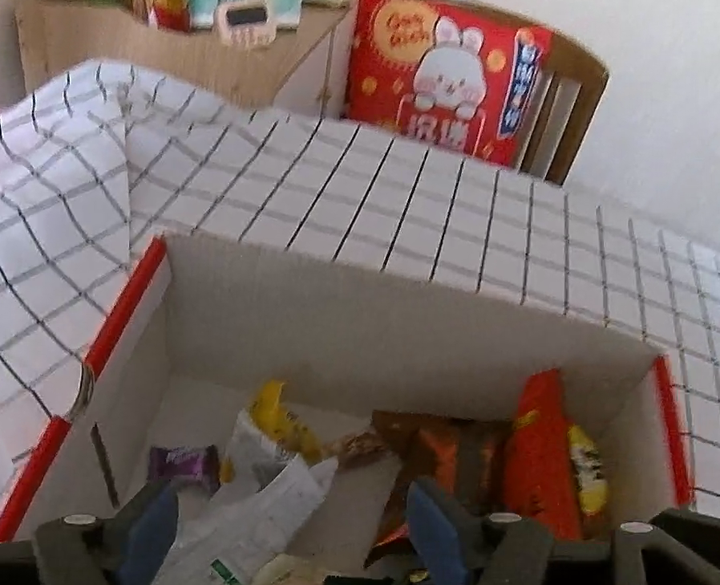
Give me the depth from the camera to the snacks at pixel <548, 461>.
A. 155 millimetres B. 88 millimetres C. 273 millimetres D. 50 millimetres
C. 273 millimetres
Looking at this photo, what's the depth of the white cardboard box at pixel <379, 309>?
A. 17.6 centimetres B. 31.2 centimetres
B. 31.2 centimetres
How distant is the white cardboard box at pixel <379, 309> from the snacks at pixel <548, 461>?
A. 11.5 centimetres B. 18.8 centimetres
A. 11.5 centimetres
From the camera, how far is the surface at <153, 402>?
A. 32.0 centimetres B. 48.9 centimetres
A. 32.0 centimetres
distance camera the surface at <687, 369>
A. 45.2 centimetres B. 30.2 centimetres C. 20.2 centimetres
A. 45.2 centimetres
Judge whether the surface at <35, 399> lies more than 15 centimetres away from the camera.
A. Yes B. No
A. Yes
